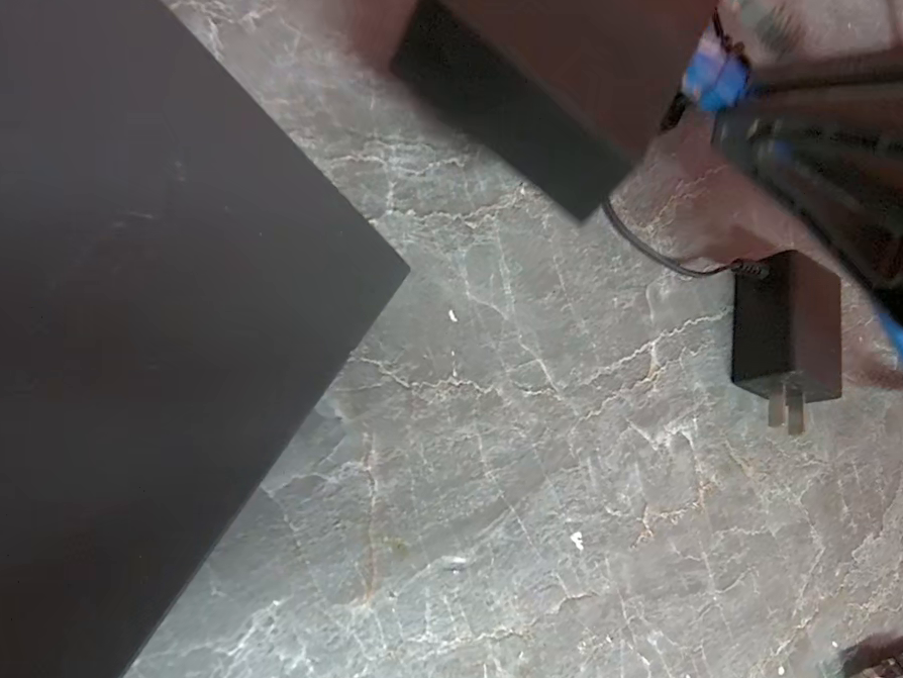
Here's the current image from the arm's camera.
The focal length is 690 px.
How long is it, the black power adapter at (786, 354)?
approx. 6.3 centimeters
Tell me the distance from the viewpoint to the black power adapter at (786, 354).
approx. 25.8 centimeters
